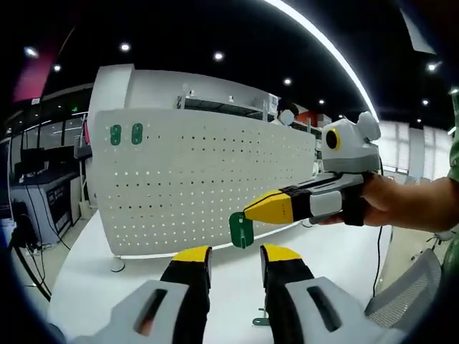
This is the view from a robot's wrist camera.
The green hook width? 0.9 inches.
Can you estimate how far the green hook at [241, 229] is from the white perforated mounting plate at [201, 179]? 9.0 inches.
